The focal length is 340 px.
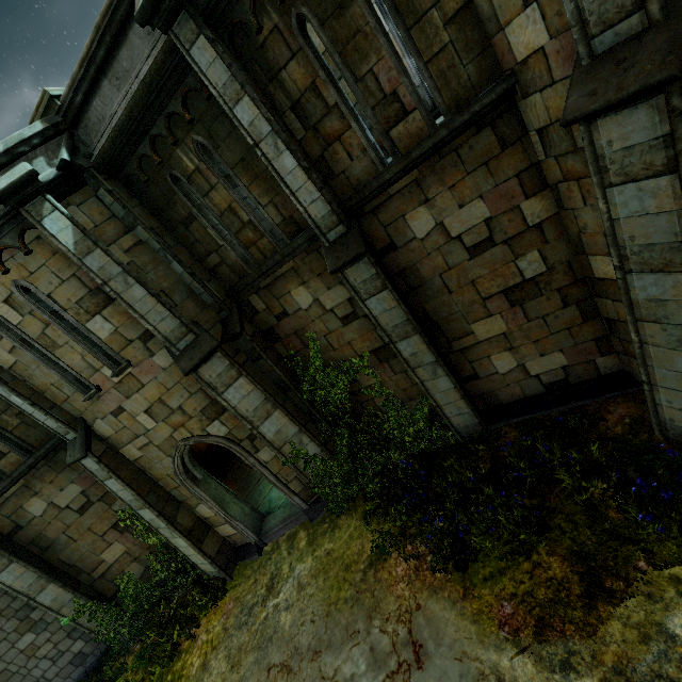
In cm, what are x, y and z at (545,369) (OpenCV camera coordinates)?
(427, 59, 714)

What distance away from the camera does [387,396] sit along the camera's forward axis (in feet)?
28.4

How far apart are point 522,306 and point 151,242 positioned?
25.7ft

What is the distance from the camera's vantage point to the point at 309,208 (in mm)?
6258

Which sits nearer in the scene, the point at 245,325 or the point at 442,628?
the point at 442,628

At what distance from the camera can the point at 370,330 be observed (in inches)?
308

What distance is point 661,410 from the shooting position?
17.6ft

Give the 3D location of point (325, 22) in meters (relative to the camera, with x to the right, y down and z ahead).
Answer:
(-0.23, -4.67, 5.01)

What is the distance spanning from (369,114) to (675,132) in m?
3.93

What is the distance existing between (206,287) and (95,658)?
12.1 metres

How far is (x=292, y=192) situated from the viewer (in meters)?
6.14

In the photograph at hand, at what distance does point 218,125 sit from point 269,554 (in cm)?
1052

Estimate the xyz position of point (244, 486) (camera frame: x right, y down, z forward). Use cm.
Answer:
(-369, 557, 1305)

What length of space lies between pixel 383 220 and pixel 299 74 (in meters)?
2.65

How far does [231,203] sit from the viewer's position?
699 cm

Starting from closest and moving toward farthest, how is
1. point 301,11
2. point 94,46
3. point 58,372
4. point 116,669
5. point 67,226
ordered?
point 301,11 < point 94,46 < point 67,226 < point 58,372 < point 116,669

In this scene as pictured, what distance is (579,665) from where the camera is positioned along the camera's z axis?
4.41 metres

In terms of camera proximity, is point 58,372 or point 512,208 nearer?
point 512,208

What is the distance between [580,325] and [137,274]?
9109 millimetres

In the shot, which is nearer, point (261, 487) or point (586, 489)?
point (586, 489)

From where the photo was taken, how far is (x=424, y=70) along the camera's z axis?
16.6 feet

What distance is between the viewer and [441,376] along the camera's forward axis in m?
7.35

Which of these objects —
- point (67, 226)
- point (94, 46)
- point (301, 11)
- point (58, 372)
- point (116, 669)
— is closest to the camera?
point (301, 11)
